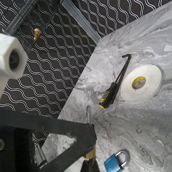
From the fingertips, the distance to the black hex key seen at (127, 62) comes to 15.6 in.
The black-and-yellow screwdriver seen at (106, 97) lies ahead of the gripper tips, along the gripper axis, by 11.2 in.
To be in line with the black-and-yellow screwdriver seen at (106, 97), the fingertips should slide 2.3 in to the right.
